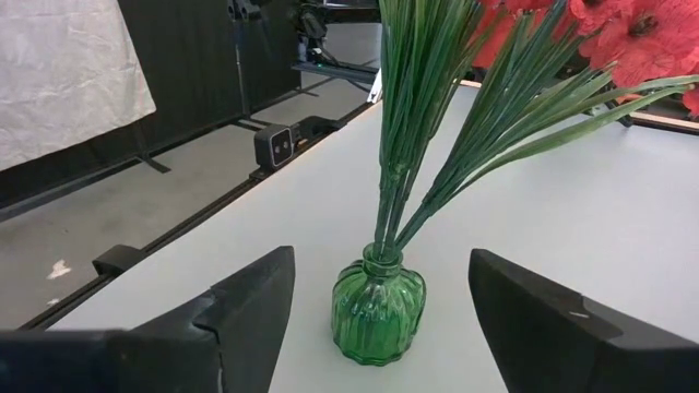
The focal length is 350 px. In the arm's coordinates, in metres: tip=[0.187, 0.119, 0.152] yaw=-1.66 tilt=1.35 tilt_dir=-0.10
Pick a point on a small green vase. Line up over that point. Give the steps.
Small green vase: at (379, 293)
Going straight down, the gripper lands: below the picture
Error right in the picture ≈ 0.009 m
Error up in the picture ≈ 0.077 m
Picture right, in the arm's axes = (cos(yaw), sin(yaw)) = (cos(-1.66), sin(-1.66)) = (-0.089, -0.996)
Picture up, in the arm's axes = (-sin(yaw), cos(yaw)) = (0.996, -0.089)
Move = error right · picture right + error up · picture up = 0.009 · (-0.089, -0.996) + 0.077 · (0.996, -0.089) = (0.076, -0.016) m
Goal = tip + move = (0.187, 0.119) + (0.076, -0.016) = (0.263, 0.103) m
Length of the move = √(0.076² + (-0.016)²) = 0.078 m
Already lined up (within 0.02 m)? 0.078 ≥ 0.02, so no
